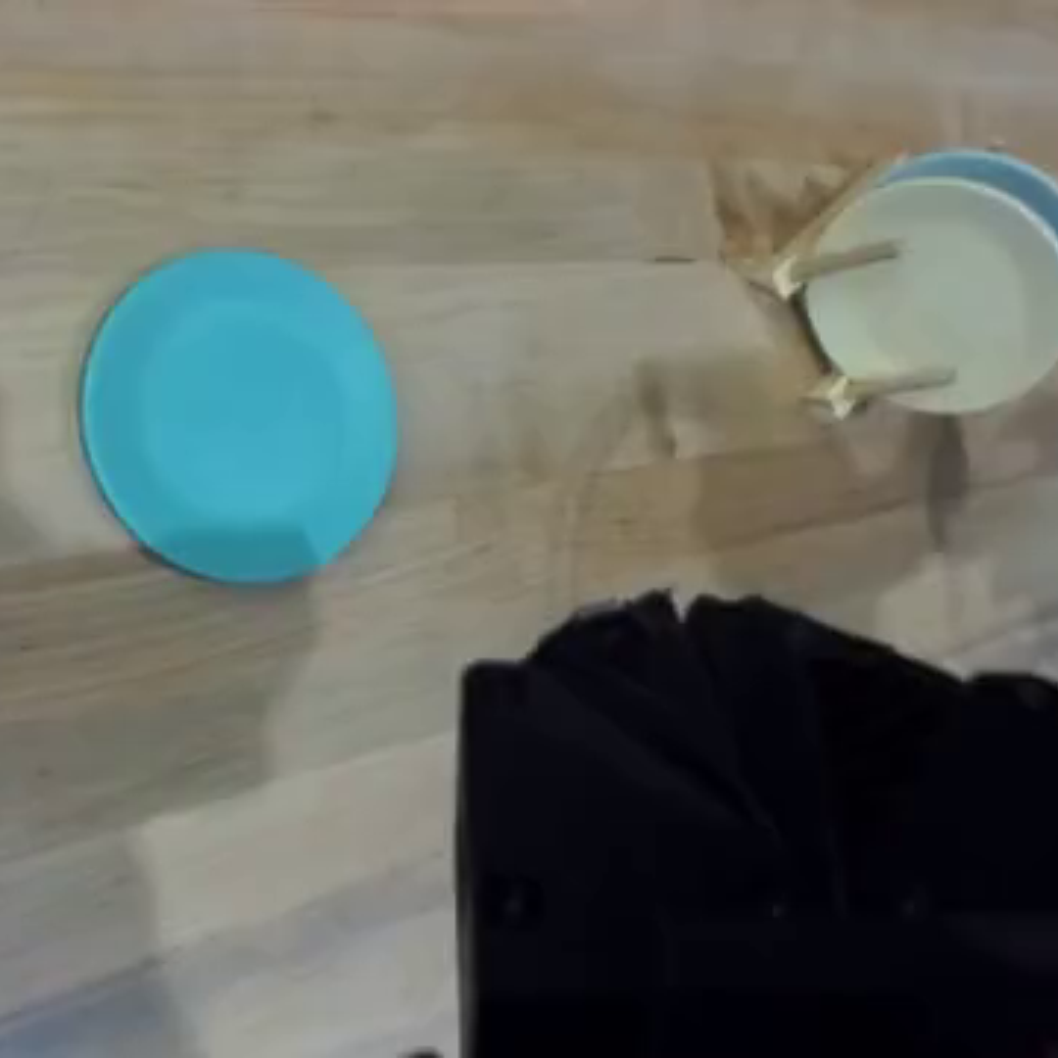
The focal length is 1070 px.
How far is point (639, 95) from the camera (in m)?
0.478
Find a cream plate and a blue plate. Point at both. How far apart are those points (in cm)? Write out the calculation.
Cream plate: at (947, 280), depth ≈ 47.3 cm
Blue plate: at (1056, 218), depth ≈ 45.2 cm
Offset in the image plane ≈ 4.2 cm
Depth offset = 47.3 - 45.2 = 2.1 cm
Straight-line distance = √(offset in the image plane² + depth offset²) = √(4.2² + 2.1²) = 4.7 cm
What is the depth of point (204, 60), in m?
0.372
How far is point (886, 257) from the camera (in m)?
0.477
